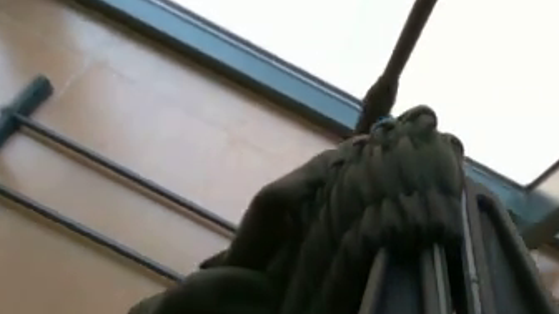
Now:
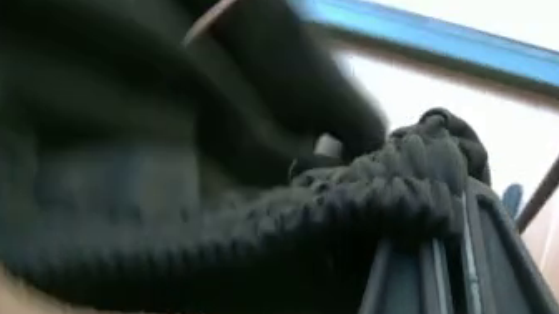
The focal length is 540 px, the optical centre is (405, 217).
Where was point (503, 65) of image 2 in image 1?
[333, 118]
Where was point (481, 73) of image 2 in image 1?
[312, 121]
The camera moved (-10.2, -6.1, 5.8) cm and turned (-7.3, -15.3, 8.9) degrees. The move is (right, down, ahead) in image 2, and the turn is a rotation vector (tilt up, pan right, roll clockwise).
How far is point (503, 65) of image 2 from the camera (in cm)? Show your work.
Same point in image 1: (333, 118)
Lens distortion: small
Corrected for the turn = (333, 118) rotated by (7.3, 15.3, -8.9) degrees = (457, 47)
Shift in x = 457 - 503 = -46 px
Pixels from centre = 457 - 405 = 52 px
Depth = (focal length * move right - pixels from centre * move ahead) / shift = (540 * (-10.2) - 52 * 5.8) / (-46) = (-5508 - 301.6) / (-46) = -5809.6 / (-46) = 126.3 cm
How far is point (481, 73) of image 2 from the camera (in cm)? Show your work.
Same point in image 1: (312, 121)
Lens distortion: small
Corrected for the turn = (312, 121) rotated by (7.3, 15.3, -8.9) degrees = (437, 54)
Shift in x = 437 - 481 = -44 px
Pixels from centre = 437 - 405 = 32 px
Depth = (focal length * move right - pixels from centre * move ahead) / shift = (540 * (-10.2) - 32 * 5.8) / (-44) = (-5508 - 185.6) / (-44) = -5693.6 / (-44) = 129.4 cm
